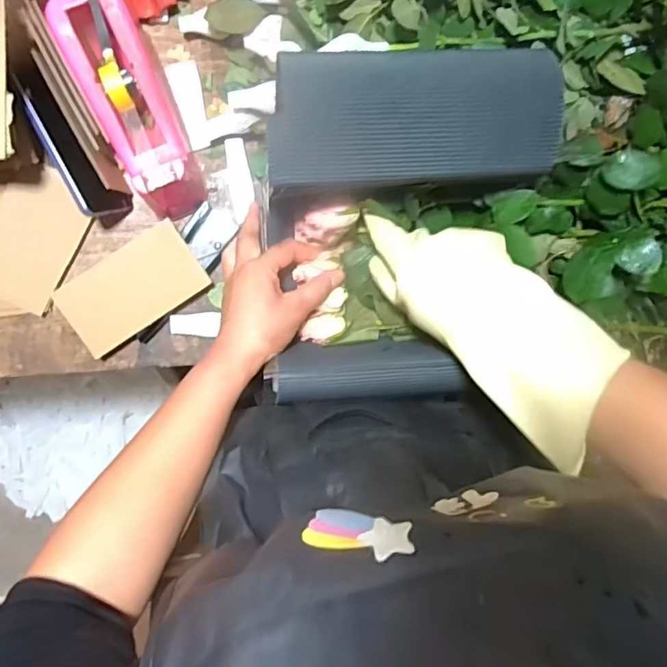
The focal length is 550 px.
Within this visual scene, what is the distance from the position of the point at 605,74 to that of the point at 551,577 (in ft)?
1.567

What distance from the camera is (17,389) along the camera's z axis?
116.8 centimetres

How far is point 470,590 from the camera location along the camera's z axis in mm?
228

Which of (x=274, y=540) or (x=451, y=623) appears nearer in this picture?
(x=451, y=623)

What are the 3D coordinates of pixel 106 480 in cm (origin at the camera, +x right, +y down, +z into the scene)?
(-16.4, 10.3, 39.8)

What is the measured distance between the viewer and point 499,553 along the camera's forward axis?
24.2 centimetres

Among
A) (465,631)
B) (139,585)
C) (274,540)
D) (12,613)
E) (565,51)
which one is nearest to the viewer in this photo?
(465,631)

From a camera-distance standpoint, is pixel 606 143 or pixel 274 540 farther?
pixel 606 143

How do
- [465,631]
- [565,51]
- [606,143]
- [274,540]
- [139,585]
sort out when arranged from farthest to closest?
[606,143] → [565,51] → [139,585] → [274,540] → [465,631]

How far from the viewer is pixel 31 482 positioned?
3.978 ft

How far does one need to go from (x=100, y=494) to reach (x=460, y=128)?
0.369 m

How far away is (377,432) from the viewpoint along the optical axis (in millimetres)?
419

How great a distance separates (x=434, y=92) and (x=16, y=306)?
17.23 inches

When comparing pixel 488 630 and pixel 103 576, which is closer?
pixel 488 630

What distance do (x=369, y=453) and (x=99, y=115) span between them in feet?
1.212

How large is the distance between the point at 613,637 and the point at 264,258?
1.158ft

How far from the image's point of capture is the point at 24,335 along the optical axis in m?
0.549

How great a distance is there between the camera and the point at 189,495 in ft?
1.370

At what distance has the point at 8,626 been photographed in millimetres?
331

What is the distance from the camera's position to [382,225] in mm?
458

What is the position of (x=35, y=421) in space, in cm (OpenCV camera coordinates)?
(-65.9, 18.7, 119.6)

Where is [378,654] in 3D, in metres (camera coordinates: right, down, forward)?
(0.015, 0.115, 0.214)

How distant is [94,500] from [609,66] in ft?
1.926
